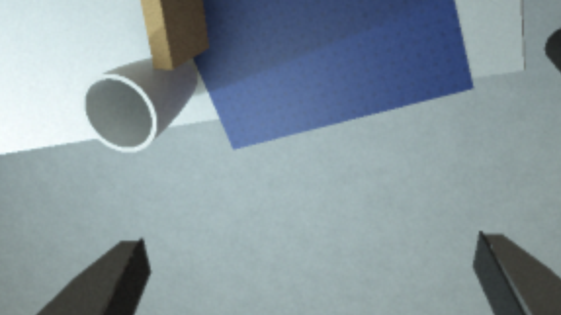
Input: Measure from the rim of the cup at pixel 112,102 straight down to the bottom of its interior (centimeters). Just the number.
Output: 12
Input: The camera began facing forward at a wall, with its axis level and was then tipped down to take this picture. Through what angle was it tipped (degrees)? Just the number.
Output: 60
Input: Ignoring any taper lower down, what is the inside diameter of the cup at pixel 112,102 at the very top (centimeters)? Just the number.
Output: 8
